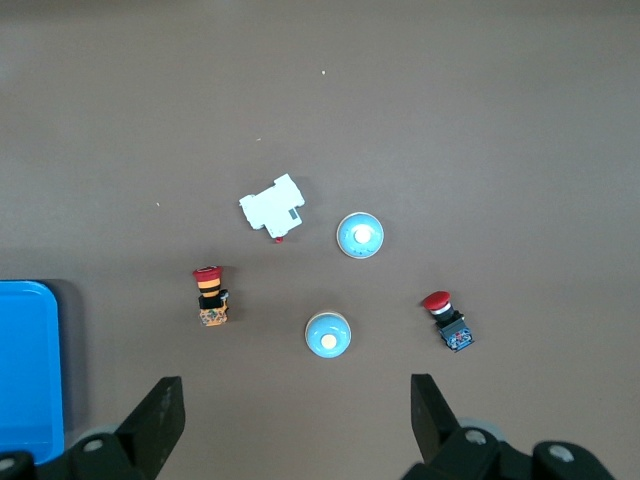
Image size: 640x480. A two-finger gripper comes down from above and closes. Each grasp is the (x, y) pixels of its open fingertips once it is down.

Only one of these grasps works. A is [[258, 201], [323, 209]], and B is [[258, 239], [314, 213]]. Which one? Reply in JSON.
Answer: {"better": "B", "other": "finger_hits_object"}

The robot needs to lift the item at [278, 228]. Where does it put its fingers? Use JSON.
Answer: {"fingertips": [[255, 186], [292, 239]]}

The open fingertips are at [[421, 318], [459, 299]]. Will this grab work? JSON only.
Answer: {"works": true}

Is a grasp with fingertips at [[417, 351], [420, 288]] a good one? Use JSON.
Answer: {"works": false, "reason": "slips"}

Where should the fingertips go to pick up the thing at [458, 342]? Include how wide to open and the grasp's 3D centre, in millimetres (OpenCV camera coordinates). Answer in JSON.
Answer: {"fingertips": [[428, 329], [465, 308]], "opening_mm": 59, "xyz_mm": [175, 109, 544]}

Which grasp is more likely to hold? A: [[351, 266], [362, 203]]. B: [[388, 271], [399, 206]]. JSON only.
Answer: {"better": "A", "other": "misses"}

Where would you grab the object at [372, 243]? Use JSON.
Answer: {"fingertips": [[348, 262], [370, 207]]}

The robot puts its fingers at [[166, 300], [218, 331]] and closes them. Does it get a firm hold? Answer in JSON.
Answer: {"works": false, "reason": "slips"}

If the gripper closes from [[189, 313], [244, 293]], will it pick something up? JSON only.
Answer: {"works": true}

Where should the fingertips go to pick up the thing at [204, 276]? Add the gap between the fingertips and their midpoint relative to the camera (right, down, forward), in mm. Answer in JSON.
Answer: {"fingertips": [[195, 297], [235, 291]], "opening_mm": 57, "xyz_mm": [-149, 74, 539]}

